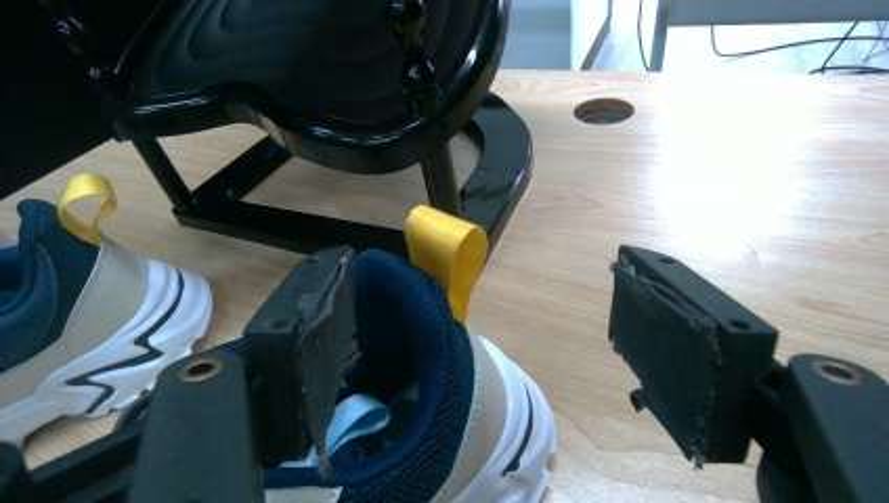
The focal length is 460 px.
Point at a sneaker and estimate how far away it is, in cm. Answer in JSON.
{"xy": [103, 309], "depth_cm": 22.3}
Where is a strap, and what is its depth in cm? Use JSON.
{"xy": [87, 185], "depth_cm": 21.5}
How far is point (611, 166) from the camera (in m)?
0.330
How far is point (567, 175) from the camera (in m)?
0.332
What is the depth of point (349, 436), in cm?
15.3
